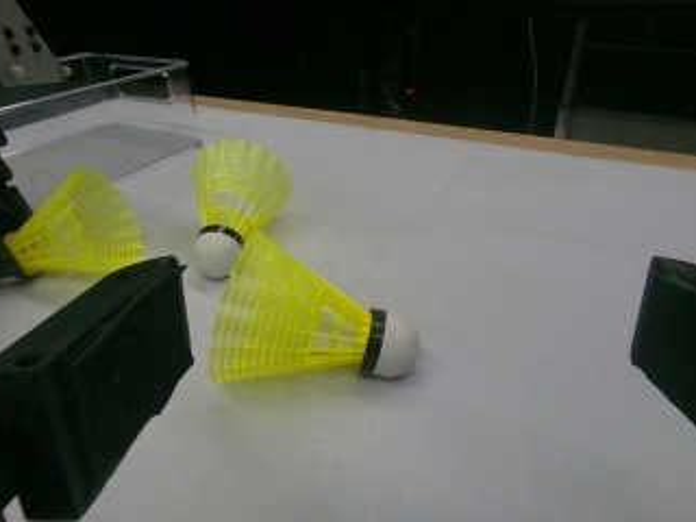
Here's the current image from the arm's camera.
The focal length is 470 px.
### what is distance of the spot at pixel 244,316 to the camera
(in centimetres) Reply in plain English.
The camera sees the spot at pixel 244,316 at a depth of 18.3 cm.

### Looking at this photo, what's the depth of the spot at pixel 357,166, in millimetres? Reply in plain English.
The camera sees the spot at pixel 357,166 at a depth of 404 mm.

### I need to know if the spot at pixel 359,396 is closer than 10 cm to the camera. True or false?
false

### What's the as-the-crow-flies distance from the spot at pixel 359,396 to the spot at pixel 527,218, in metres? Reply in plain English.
Between the spot at pixel 359,396 and the spot at pixel 527,218, the distance is 0.189 m.

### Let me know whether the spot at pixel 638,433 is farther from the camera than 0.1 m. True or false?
true

